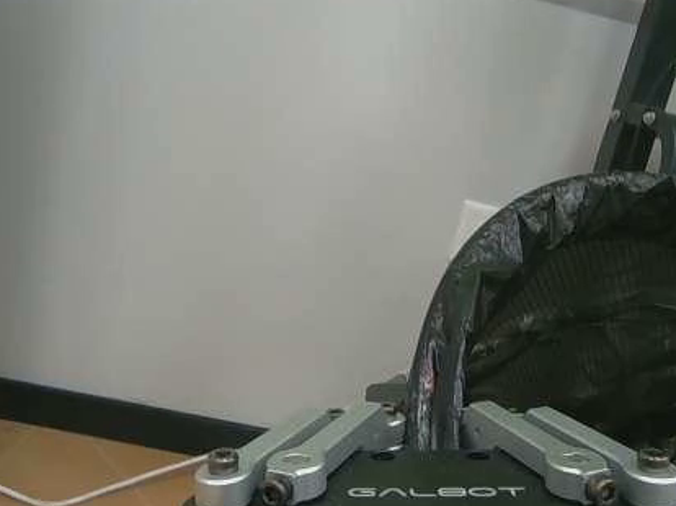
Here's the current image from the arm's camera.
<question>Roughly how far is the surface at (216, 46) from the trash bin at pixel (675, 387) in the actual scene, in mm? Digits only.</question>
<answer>672</answer>
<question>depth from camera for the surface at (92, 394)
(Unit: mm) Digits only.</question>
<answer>902</answer>
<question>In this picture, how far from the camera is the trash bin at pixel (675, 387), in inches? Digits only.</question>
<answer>9.9</answer>
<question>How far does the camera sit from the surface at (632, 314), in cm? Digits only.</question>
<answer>25.3</answer>
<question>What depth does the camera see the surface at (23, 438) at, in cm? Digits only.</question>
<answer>87.1</answer>
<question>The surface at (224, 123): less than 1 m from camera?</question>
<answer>Yes.</answer>
